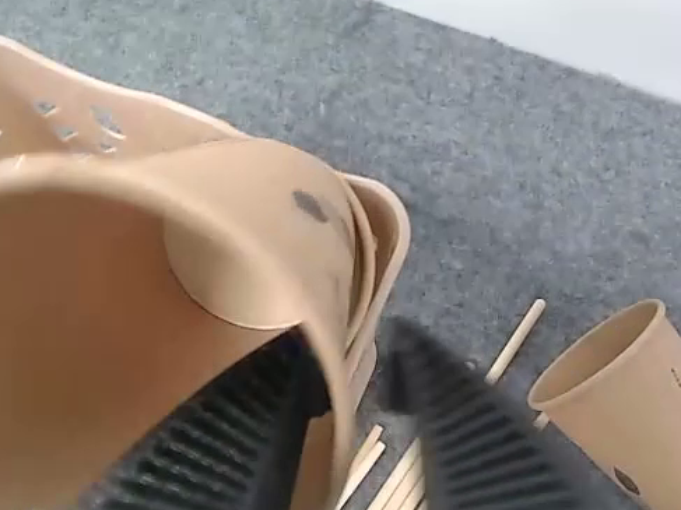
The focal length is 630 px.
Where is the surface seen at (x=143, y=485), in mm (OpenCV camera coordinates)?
(-26, 31, 87)

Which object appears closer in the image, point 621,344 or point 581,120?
point 621,344

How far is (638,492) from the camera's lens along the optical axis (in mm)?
259

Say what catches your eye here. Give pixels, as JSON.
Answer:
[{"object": "tilted paper cup", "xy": [90, 306]}]

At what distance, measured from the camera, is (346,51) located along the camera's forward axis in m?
0.382

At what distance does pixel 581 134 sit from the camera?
361 mm

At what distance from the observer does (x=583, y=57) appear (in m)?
0.371

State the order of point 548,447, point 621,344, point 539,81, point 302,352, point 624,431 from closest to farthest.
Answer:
point 548,447, point 302,352, point 624,431, point 621,344, point 539,81

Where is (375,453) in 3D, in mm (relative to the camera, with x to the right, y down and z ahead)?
(16, 91, 293)

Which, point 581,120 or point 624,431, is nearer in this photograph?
point 624,431

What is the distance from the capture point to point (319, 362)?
0.115 metres

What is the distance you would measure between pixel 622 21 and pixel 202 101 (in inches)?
9.54

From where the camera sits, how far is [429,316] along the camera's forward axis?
32.1cm

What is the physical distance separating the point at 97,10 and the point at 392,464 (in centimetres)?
31.6

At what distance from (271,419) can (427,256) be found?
0.790 feet

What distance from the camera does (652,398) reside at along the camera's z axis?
24.2 cm

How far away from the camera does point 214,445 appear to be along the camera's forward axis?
0.094m

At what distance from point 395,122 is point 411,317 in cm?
11.8
